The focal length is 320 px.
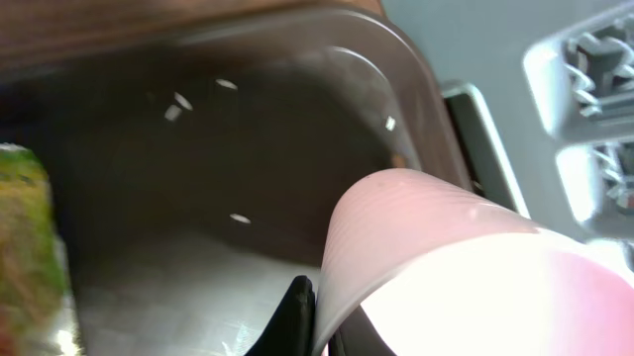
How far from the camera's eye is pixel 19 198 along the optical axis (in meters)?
0.084

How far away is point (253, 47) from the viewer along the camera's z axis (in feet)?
0.453

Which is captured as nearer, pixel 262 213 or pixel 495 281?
pixel 495 281

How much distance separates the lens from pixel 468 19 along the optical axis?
133 mm

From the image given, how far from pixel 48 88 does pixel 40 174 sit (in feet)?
0.125

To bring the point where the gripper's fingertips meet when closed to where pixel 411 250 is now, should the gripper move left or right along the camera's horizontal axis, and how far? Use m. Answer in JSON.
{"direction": "right", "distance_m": 0.019}

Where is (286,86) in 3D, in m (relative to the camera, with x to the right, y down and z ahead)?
(-0.015, -0.041, 0.144)

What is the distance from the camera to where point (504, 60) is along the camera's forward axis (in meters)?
0.127

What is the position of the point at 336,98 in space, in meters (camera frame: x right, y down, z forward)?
(0.008, -0.038, 0.152)

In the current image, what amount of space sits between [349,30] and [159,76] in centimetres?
8.7

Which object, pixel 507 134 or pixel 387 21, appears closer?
pixel 507 134

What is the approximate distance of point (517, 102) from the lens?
5.10 inches

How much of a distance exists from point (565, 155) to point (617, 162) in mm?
15

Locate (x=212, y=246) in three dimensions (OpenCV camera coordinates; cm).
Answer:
(-4.3, 2.8, 13.0)

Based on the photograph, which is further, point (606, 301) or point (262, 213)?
point (262, 213)

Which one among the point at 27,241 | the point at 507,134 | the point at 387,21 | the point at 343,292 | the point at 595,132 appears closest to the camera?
the point at 343,292

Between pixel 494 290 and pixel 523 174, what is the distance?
71 millimetres

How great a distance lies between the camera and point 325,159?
0.489 ft

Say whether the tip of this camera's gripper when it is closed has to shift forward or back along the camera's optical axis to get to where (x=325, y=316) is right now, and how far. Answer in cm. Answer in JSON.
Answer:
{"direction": "back", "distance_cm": 2.6}

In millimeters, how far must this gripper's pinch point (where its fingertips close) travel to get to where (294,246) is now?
49

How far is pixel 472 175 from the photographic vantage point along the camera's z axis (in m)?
0.163

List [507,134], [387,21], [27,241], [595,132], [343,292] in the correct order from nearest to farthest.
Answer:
[343,292] → [27,241] → [595,132] → [507,134] → [387,21]

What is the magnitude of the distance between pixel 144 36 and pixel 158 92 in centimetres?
2.3

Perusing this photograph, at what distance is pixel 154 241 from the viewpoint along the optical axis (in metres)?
0.123

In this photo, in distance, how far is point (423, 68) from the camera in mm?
158

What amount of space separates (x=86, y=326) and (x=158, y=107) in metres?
0.084

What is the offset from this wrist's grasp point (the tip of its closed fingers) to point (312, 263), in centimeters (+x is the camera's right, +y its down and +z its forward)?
(-0.2, 0.5, 5.0)
